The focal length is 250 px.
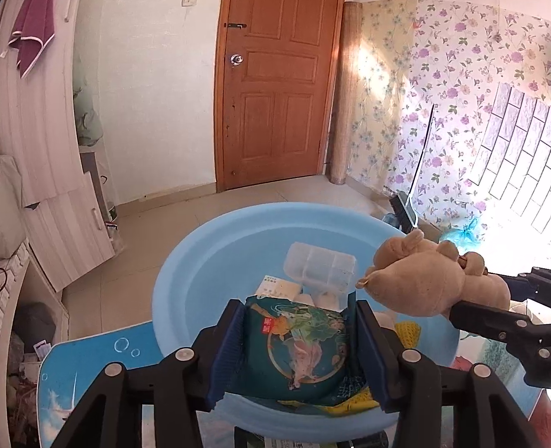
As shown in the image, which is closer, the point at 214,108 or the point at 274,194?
the point at 214,108

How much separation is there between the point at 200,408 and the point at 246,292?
0.22 metres

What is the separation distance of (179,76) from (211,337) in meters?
1.53

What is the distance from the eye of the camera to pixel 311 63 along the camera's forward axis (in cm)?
151.0

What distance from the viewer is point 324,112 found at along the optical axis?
5.869ft

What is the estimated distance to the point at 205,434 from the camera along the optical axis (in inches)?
6.13

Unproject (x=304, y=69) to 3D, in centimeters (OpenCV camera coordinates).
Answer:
(17.8, -107.7, 152.0)

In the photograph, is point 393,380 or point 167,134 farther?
point 167,134

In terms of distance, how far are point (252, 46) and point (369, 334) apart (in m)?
1.67

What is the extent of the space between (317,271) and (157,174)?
4.975ft

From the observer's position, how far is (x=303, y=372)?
0.295 ft

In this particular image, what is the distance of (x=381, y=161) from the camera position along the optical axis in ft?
5.28

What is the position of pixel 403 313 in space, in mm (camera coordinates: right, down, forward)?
(70, 49, 122)

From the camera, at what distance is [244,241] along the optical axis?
0.926ft

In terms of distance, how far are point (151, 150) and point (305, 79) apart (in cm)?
111.8

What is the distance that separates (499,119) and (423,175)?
1.986ft

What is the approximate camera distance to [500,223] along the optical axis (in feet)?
3.05

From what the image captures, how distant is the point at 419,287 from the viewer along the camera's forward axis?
115 mm

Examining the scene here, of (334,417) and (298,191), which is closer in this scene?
(334,417)

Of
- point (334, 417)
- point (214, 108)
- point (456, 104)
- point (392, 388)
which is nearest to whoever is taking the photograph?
point (392, 388)

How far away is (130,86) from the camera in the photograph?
109.5 cm

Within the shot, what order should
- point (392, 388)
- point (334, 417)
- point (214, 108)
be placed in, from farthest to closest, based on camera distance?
1. point (214, 108)
2. point (334, 417)
3. point (392, 388)

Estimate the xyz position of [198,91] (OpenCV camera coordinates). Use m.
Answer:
(-0.470, -0.783, 1.314)
